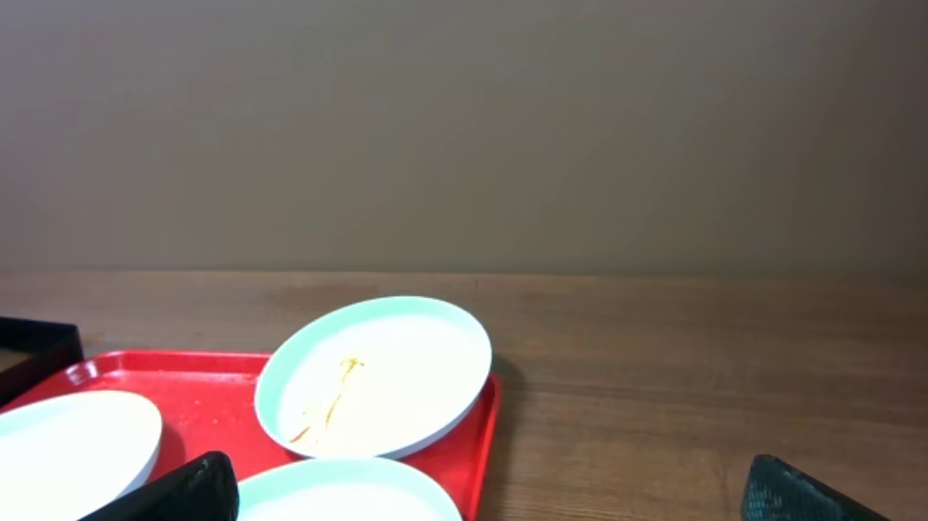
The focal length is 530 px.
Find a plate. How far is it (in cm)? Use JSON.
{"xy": [373, 378], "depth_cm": 43.2}
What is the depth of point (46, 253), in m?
0.746
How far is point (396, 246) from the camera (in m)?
0.654
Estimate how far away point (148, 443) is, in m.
0.372
